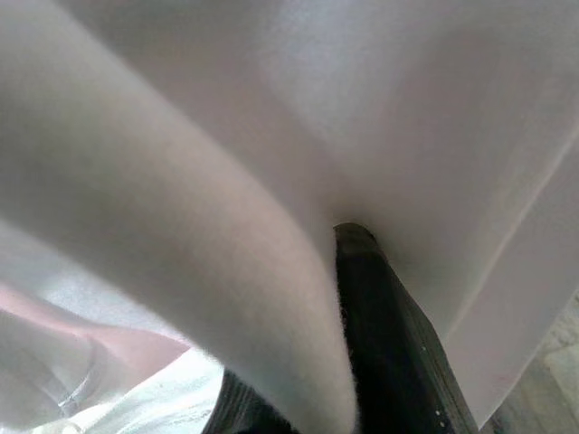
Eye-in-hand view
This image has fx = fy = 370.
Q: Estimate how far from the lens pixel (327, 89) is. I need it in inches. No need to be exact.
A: 3 inches.
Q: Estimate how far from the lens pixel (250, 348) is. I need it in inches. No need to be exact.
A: 3 inches.
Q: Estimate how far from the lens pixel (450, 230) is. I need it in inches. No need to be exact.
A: 3 inches.
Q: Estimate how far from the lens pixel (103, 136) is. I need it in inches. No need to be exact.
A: 4 inches.
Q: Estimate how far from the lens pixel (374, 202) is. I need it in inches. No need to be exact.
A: 3 inches.
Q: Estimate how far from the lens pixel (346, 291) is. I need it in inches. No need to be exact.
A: 3 inches.
